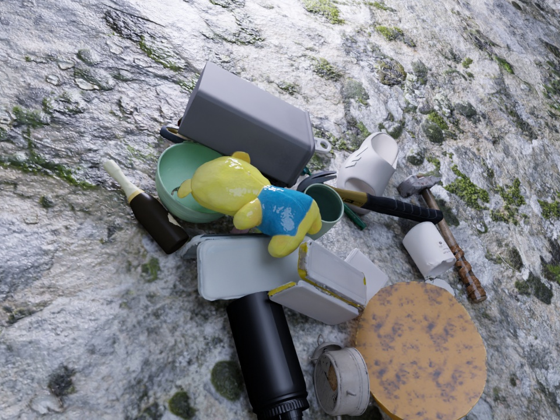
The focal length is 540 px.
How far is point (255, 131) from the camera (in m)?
0.932
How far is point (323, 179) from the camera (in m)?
1.094
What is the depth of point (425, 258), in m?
1.055
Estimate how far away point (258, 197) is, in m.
0.803
